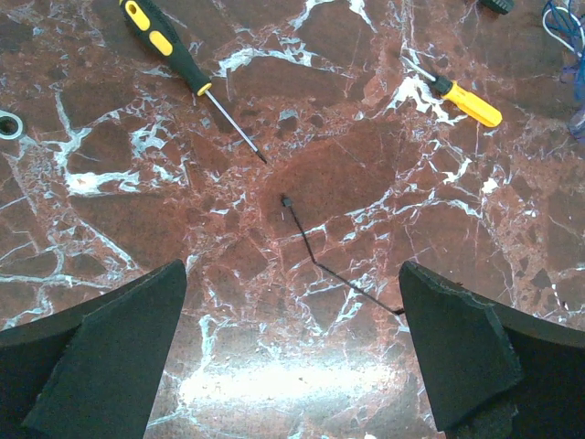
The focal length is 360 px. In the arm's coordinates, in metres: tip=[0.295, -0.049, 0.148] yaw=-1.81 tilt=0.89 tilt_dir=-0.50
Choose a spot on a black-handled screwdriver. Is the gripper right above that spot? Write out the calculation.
Black-handled screwdriver: at (155, 31)
Where the gripper would land: (228, 237)
Offset right in the image ≈ -0.055 m
Offset up in the image ≈ 0.153 m
Image right, in the arm's axes = (cos(yaw), sin(yaw)) = (cos(-1.81), sin(-1.81)) = (-0.237, -0.972)
Image up, in the arm's axes = (-sin(yaw), cos(yaw)) = (0.972, -0.237)
Move = offset right * image right + offset up * image up = -0.055 * (-0.237, -0.972) + 0.153 * (0.972, -0.237) = (0.162, 0.017) m
New position = tip + move = (0.295, -0.049) + (0.162, 0.017) = (0.457, -0.032) m
Distance to move = sqrt(0.162^2 + 0.017^2) = 0.163 m
Lined up (within 0.02 m)? 0.163 >= 0.02, so no
